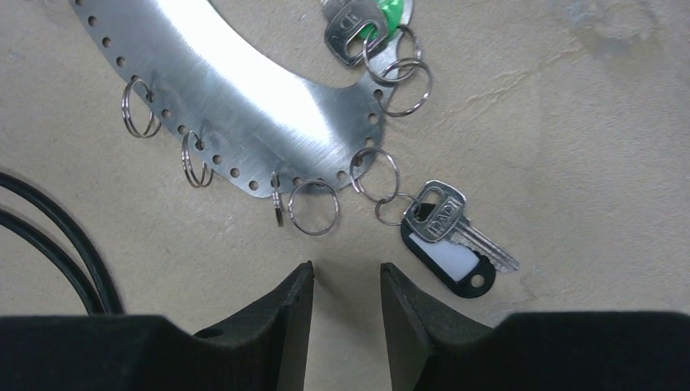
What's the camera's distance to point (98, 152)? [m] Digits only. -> 0.157
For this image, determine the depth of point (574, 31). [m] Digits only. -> 0.135
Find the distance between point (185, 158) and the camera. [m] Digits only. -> 0.154
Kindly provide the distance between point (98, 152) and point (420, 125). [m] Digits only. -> 0.142
